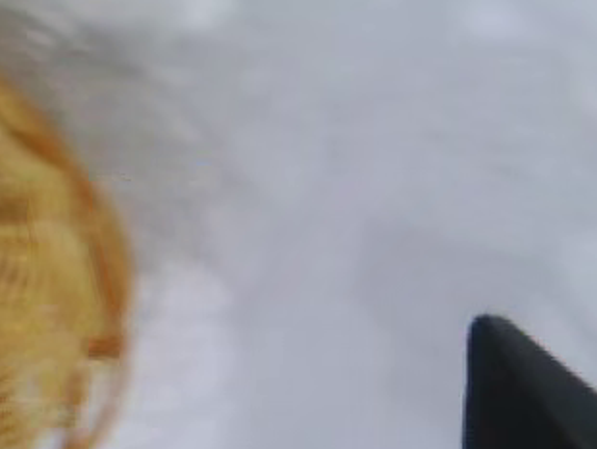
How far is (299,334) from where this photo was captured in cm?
22.5

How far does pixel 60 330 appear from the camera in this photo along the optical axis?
205mm

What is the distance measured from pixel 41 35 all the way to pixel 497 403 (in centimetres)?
13.3

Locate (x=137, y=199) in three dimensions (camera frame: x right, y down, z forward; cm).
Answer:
(-3.5, -0.5, 21.6)

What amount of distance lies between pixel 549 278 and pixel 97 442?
109 mm

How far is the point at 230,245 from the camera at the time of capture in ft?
0.717

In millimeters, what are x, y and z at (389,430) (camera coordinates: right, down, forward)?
(20, 46, 232)

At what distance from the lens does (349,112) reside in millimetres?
209

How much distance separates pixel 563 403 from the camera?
0.337ft

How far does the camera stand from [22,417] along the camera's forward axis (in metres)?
0.215

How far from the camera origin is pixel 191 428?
9.20 inches

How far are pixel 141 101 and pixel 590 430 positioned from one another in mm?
135

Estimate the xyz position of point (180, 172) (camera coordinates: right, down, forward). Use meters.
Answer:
(-0.026, -0.011, 0.214)

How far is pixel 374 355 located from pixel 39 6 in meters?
0.106

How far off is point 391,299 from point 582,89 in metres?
0.060

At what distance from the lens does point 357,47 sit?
204 millimetres

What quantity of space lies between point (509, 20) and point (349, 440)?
0.329ft

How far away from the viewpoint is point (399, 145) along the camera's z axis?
0.211 m
